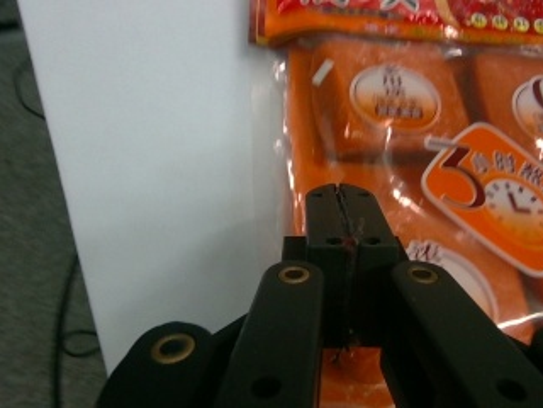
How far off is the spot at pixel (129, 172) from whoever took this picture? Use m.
0.141 m.
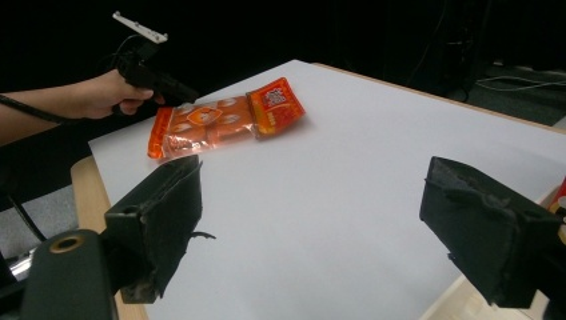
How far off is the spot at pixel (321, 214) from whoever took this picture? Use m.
0.320 m.
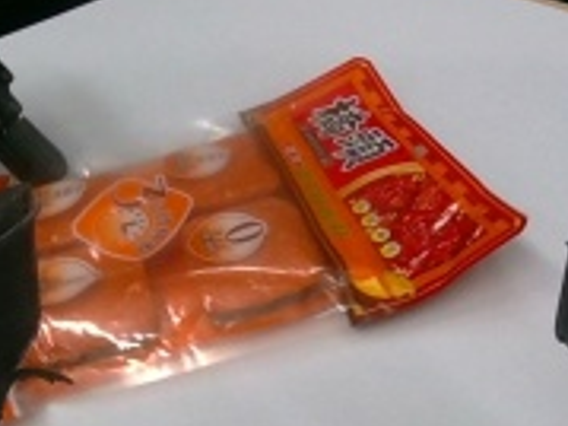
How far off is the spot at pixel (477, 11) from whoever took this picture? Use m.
0.528 m.
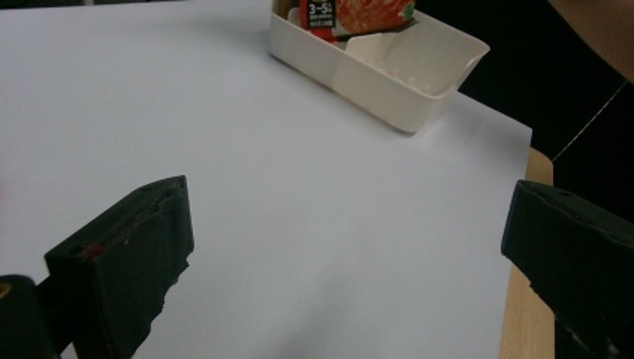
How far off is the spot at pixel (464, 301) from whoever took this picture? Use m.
0.213 m.
